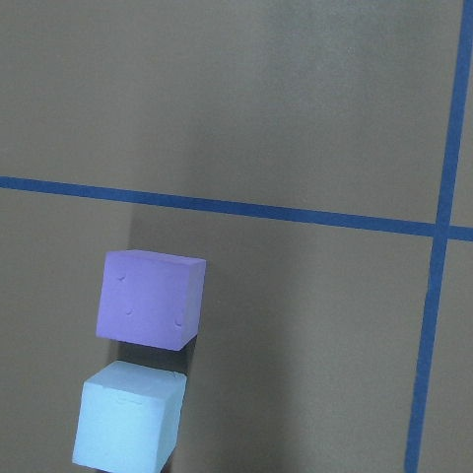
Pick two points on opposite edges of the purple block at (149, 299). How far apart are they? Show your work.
True size ~ 7.7 cm
Edges: (101, 292), (200, 307)
Size in the image = sqrt((200 - 101)**2 + (307 - 292)**2) = 100 px
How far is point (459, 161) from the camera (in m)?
0.34
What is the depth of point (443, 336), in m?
0.34
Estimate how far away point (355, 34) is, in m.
0.35
